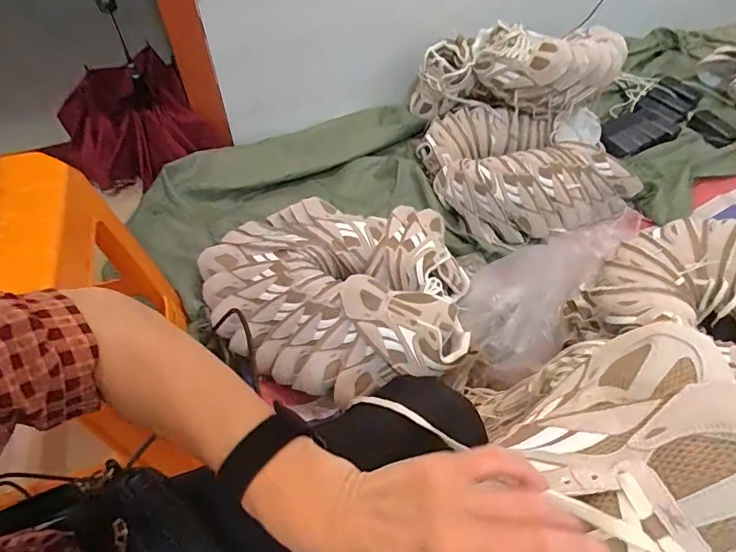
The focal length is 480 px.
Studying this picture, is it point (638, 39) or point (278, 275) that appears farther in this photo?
point (638, 39)

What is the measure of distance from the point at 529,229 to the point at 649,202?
31.3 cm

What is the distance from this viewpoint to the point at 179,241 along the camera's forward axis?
1110 millimetres

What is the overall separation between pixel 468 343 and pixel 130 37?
1113 mm

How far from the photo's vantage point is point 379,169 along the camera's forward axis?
1.273 m

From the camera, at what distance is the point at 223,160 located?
3.990 ft

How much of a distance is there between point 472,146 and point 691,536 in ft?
3.528

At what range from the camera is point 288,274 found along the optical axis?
919 mm

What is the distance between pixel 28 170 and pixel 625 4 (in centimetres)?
169.7

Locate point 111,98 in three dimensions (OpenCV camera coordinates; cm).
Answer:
(-63.6, -43.9, 118.8)

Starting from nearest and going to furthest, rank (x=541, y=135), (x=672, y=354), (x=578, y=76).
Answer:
(x=672, y=354)
(x=578, y=76)
(x=541, y=135)

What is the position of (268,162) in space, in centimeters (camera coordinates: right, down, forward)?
(-26.1, -29.8, 126.0)

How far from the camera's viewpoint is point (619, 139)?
131.0cm

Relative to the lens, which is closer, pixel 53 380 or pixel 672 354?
pixel 53 380

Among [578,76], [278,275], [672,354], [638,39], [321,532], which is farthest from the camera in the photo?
[638,39]

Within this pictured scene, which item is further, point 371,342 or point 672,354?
point 371,342

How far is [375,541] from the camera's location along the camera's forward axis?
239 mm

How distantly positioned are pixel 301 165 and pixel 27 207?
2.560ft

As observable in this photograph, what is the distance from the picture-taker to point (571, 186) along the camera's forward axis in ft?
3.618

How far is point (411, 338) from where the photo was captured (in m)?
0.811

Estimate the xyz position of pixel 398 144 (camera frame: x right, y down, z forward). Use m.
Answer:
(0.084, -0.362, 1.318)

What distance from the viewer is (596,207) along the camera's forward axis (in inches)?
44.51

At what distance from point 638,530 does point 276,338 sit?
2.358ft
